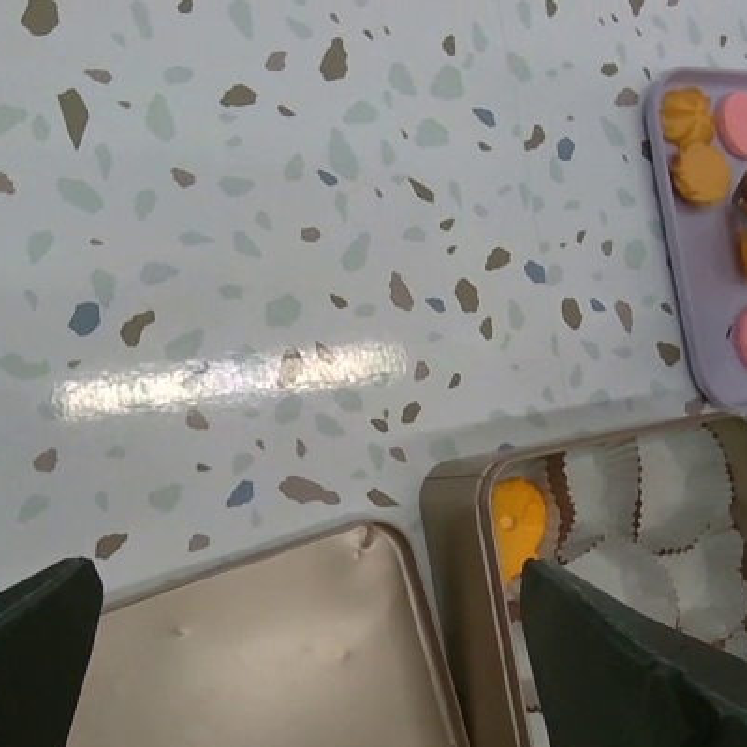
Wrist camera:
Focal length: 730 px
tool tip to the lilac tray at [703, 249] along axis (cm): 32.3
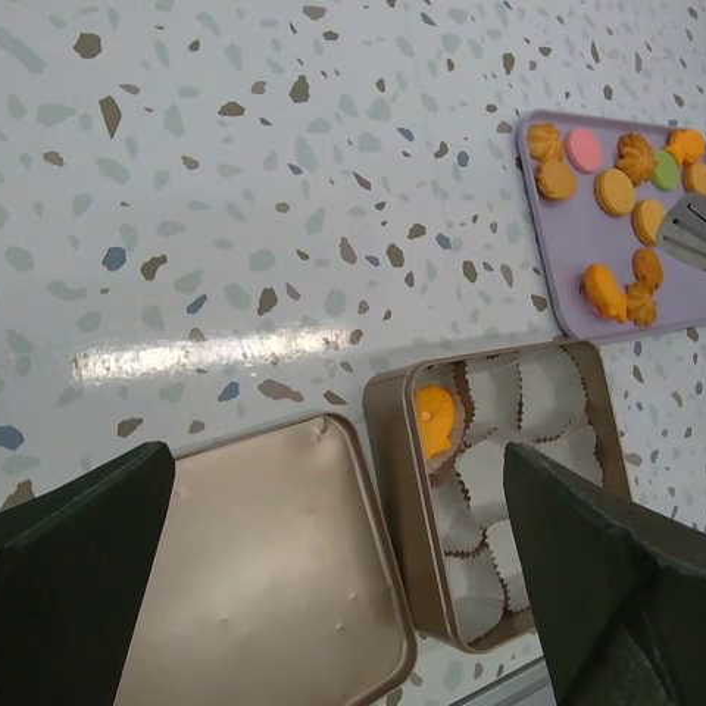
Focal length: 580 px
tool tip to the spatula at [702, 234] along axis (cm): 24.2
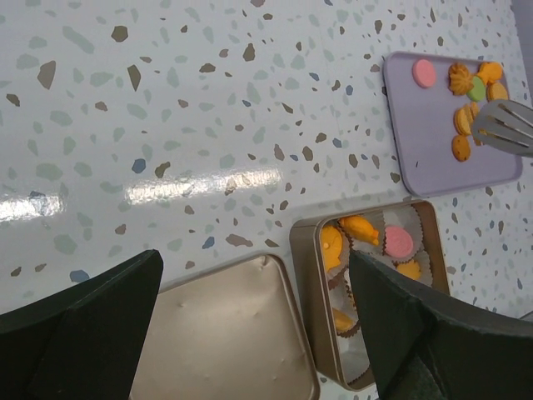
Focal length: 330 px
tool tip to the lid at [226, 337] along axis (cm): 3.9
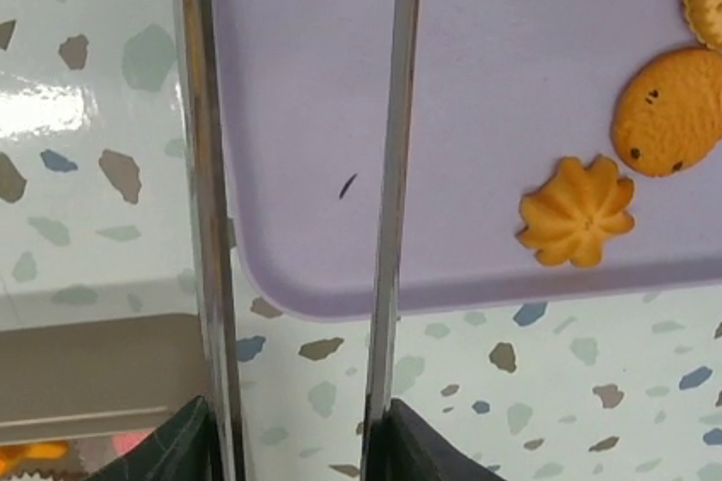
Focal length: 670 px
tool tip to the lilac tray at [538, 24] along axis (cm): 12.3
